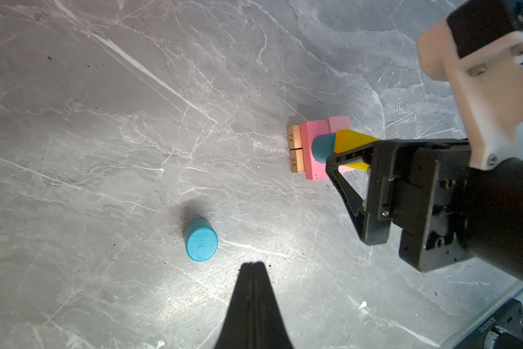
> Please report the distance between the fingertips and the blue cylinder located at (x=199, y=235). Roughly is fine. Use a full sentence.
The blue cylinder located at (x=199, y=235) sits 12 centimeters from the gripper's fingertips.
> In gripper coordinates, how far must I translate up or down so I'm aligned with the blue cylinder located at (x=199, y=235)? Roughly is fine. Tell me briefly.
Go 7 centimeters down.
